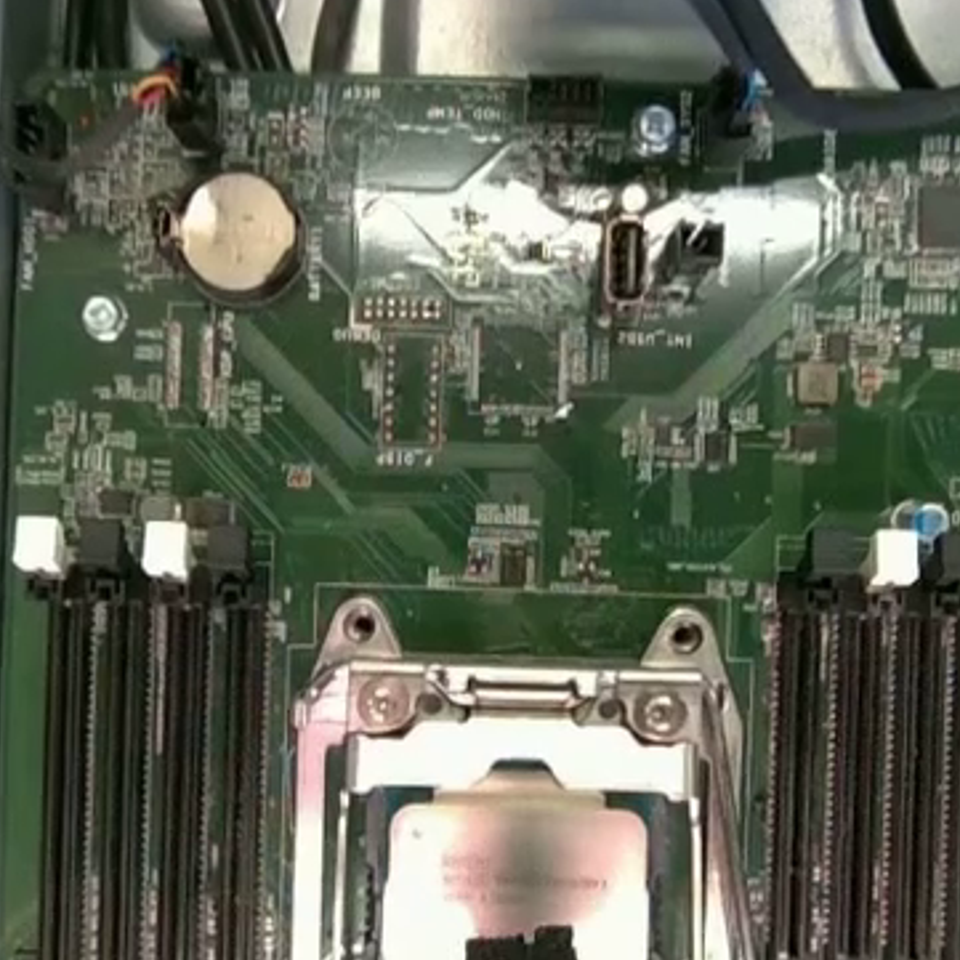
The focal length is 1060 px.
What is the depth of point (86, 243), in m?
0.184
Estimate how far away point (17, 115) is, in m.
0.174
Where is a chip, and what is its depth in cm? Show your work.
Pixel: (950, 208)
Opposite edges: (952, 184), (952, 251)
Size in pixels = 251 - 184 = 67 px
Actual size ≈ 1.2 cm
Distance from the camera = focal length × actual size / size in pixels = 1060 × 1.2 / 67 = 19.0 cm
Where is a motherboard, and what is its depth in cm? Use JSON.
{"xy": [636, 514], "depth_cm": 18.2}
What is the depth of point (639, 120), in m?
0.181
